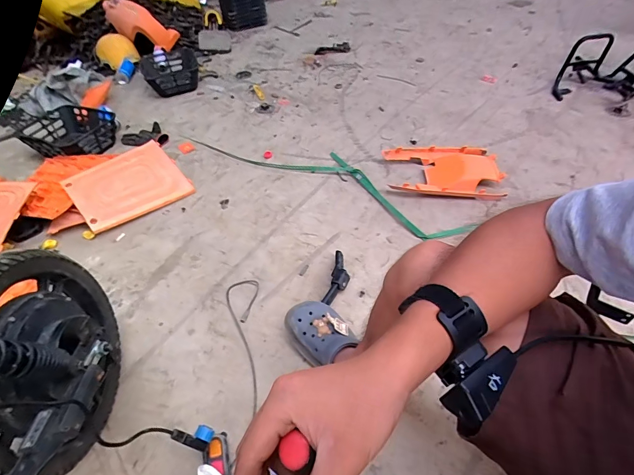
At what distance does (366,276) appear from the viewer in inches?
37.32

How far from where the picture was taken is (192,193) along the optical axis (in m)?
1.21

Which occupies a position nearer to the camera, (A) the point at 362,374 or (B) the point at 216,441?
(A) the point at 362,374

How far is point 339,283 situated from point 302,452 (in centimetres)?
67.1

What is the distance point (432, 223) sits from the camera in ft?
3.46

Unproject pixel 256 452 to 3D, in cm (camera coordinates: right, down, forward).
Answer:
(-3.7, 13.1, 21.7)

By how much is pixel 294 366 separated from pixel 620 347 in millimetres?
596

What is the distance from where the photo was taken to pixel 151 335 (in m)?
0.85

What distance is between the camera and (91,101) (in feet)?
5.61

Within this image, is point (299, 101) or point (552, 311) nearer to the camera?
point (552, 311)

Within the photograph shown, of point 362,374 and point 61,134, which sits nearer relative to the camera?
point 362,374

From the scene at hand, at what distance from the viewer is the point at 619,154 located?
1.27 m

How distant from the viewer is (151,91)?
1.79 metres

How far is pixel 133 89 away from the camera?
1.86 m

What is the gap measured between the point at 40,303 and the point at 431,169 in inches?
45.43

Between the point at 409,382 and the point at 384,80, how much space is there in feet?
6.22

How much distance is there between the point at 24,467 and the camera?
440 mm

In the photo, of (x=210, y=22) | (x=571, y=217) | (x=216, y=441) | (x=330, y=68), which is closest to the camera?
(x=571, y=217)

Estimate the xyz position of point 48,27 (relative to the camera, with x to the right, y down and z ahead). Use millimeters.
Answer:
(-1601, -1249, 2118)

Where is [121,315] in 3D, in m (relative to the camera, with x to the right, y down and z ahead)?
(-0.494, 0.198, 0.899)

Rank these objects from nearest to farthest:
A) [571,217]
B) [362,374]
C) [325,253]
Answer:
[362,374] → [571,217] → [325,253]

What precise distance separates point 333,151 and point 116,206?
0.77 m

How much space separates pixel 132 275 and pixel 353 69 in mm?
1617
